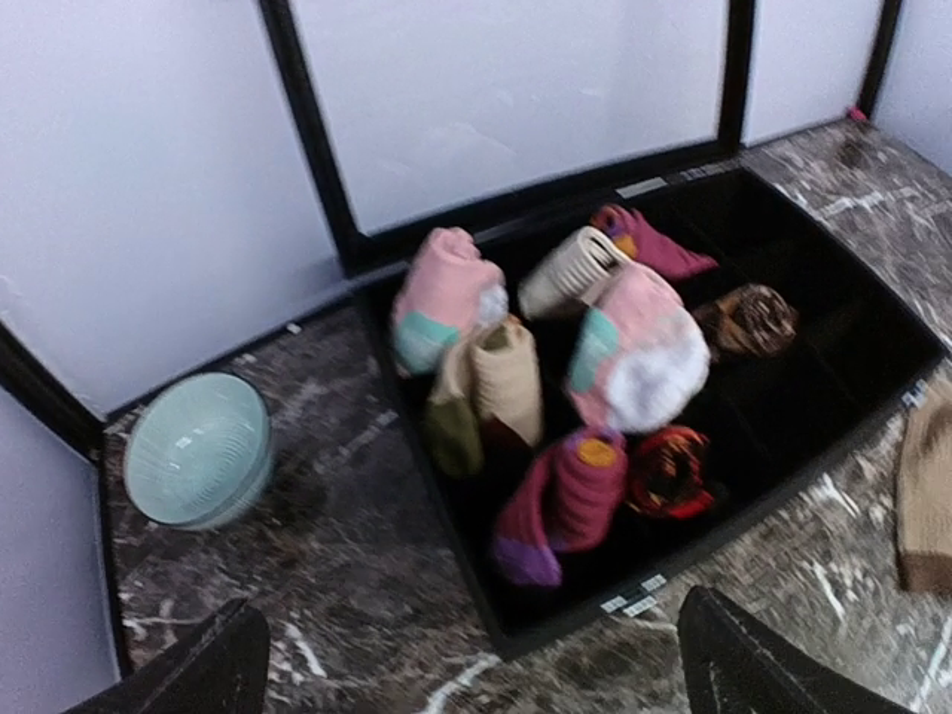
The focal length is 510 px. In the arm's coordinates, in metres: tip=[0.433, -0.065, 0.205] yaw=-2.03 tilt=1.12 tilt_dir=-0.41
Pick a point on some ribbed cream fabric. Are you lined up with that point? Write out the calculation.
Ribbed cream fabric: pixel (580, 267)
Spot straight below the gripper: (511, 684)
Offset right in the picture ≈ 0.060 m
Offset up in the picture ≈ 0.231 m
Picture right, in the arm's axes = (cos(yaw), sin(yaw)) = (cos(-2.03), sin(-2.03)) = (-0.443, -0.896)
Picture up, in the arm's axes = (-sin(yaw), cos(yaw)) = (0.896, -0.443)
Move = offset right * picture right + offset up * picture up = 0.060 * (-0.443, -0.896) + 0.231 * (0.896, -0.443) = (0.180, -0.156) m
Target = tip + move = (0.433, -0.065) + (0.180, -0.156) = (0.613, -0.221) m
Length of the move = sqrt(0.180^2 + (-0.156)^2) = 0.238 m
Lined up (within 0.02 m)? 0.238 >= 0.02, so no
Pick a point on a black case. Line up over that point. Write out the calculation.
Black case: pixel (778, 417)
Spot straight below the gripper: (511, 684)
Offset right in the picture ≈ 0.182 m
Offset up in the picture ≈ 0.136 m
Picture right, in the arm's axes = (cos(yaw), sin(yaw)) = (cos(-2.03), sin(-2.03)) = (-0.443, -0.896)
Picture up, in the arm's axes = (-sin(yaw), cos(yaw)) = (0.896, -0.443)
Move = offset right * picture right + offset up * picture up = 0.182 * (-0.443, -0.896) + 0.136 * (0.896, -0.443) = (0.041, -0.223) m
Target = tip + move = (0.433, -0.065) + (0.041, -0.223) = (0.474, -0.288) m
Length of the move = sqrt(0.041^2 + (-0.223)^2) = 0.227 m
Already lined up (within 0.02 m)? 0.227 >= 0.02, so no
